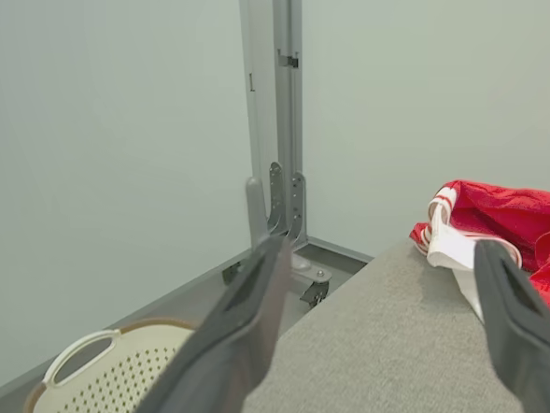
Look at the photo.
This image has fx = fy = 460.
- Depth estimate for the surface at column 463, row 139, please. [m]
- Depth: 0.786 metres.
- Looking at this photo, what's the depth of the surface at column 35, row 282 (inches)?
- Roughly 27.5 inches from the viewpoint.
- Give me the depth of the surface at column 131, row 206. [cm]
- Around 79.0 centimetres.
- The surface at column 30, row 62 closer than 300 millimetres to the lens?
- No
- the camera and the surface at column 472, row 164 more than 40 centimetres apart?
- Yes
